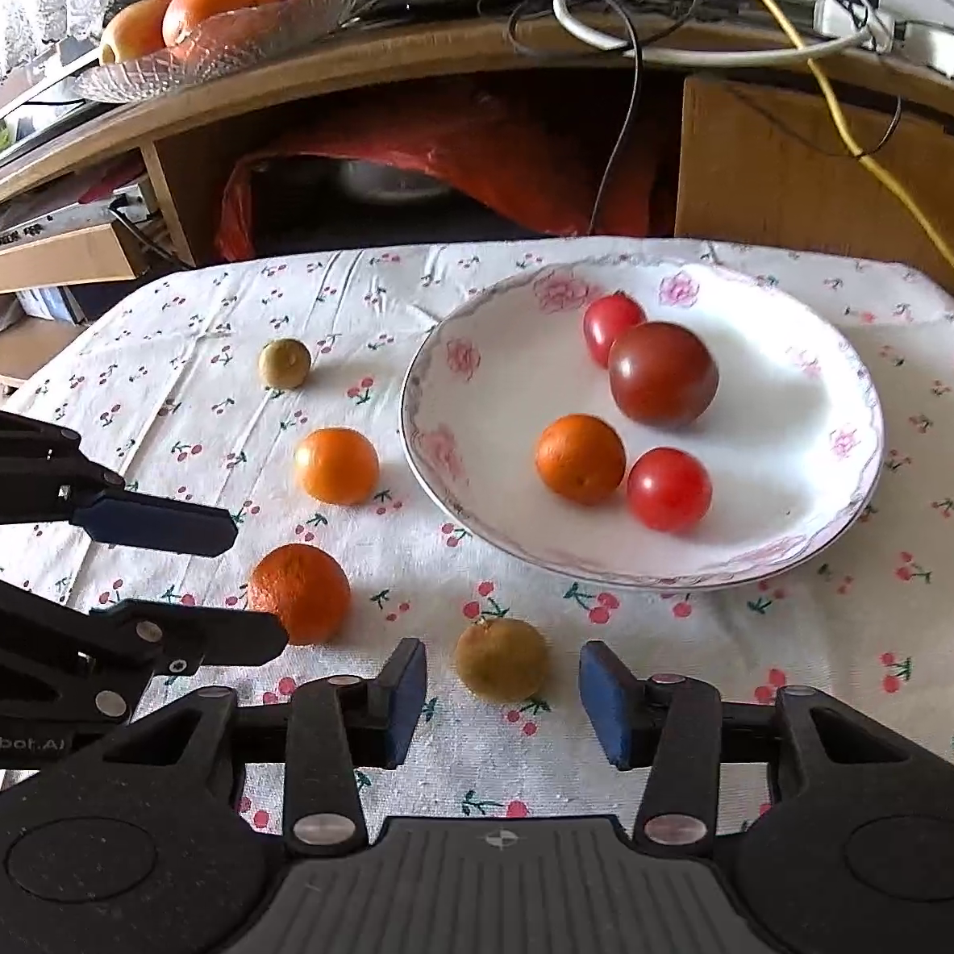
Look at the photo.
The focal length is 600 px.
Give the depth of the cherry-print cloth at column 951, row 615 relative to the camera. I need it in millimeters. Approximately 159 millimeters.
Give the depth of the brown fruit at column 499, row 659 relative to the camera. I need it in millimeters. Approximately 159 millimeters.
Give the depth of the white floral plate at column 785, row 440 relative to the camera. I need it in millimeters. Approximately 205 millimeters.
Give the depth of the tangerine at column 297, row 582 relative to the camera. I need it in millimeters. Approximately 172 millimeters.
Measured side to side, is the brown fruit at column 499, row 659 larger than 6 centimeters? No.
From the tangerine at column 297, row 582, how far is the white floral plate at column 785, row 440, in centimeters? Approximately 17.6 centimeters.
